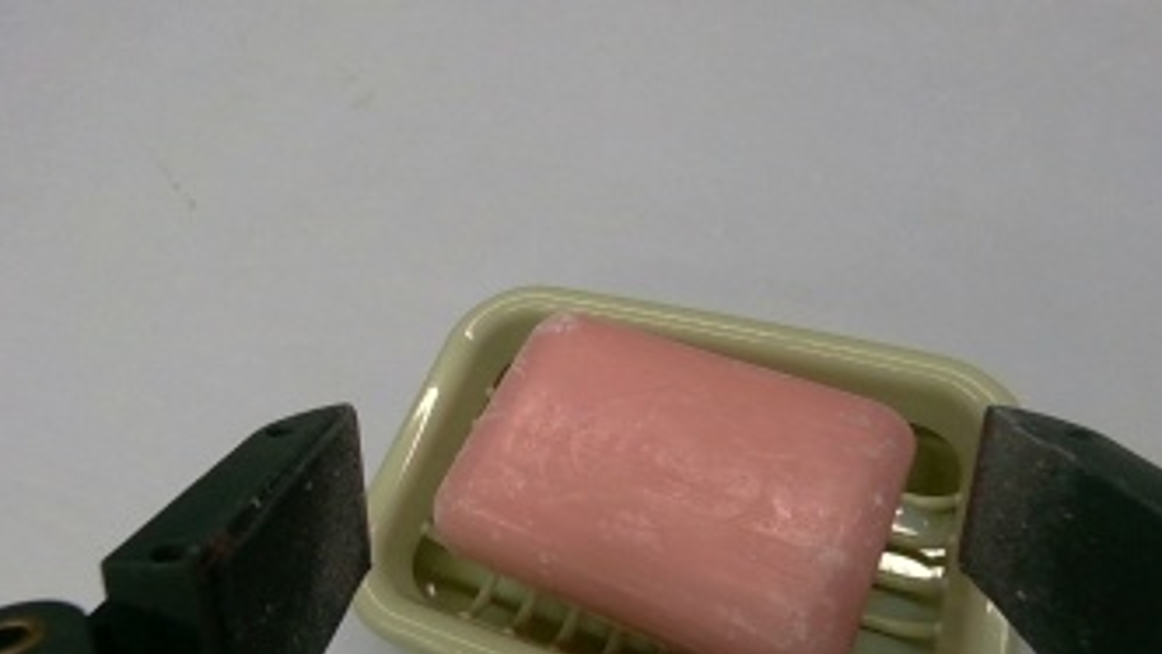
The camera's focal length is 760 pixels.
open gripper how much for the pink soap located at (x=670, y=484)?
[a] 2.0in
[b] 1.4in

a

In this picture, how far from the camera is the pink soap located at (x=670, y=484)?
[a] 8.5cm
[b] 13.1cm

b

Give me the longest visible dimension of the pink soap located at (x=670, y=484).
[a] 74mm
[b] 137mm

a

